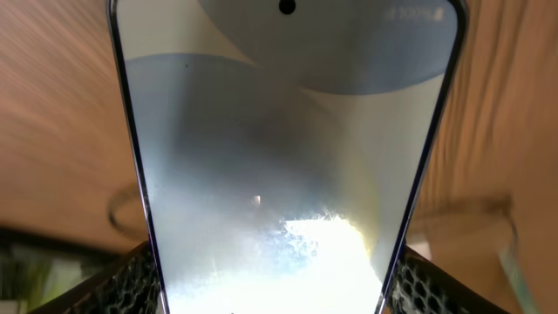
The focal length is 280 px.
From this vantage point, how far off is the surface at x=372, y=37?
Approximately 5.9 centimetres.
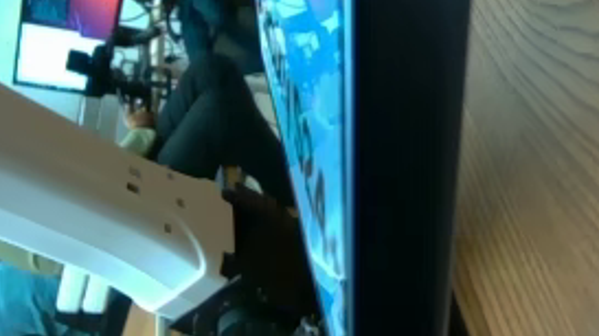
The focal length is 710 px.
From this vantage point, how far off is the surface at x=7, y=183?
Approximately 33.5 centimetres.
